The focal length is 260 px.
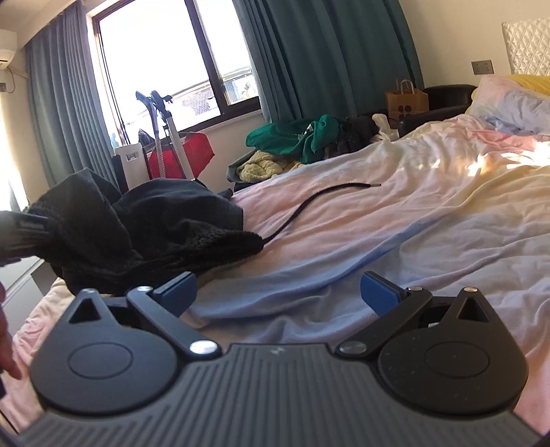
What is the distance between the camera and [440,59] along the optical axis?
52.21 inches

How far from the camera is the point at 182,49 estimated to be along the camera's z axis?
1.582 meters

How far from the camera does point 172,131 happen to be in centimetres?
111.1

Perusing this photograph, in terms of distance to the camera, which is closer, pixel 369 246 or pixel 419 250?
pixel 419 250

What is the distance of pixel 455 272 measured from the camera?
0.708 feet

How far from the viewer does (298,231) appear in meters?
0.420

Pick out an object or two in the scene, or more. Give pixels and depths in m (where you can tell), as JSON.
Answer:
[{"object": "brown paper bag", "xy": [407, 100], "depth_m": 1.417}, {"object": "cover", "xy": [378, 241]}, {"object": "dark sofa", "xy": [443, 100], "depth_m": 1.355}]

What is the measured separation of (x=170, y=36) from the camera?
1.528 meters

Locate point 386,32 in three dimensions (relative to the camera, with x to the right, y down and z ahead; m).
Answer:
(0.833, -1.409, 1.491)

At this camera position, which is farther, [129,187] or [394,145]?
[129,187]

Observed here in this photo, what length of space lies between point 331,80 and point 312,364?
1837 mm

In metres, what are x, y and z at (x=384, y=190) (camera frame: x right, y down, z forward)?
(0.204, -0.045, 0.467)

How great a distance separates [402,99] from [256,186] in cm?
136.7

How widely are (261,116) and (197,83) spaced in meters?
0.581

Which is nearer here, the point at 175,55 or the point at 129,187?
the point at 129,187

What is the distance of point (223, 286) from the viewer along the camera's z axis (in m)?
0.330

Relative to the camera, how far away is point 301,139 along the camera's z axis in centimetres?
139.0

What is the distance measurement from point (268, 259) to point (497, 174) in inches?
18.43
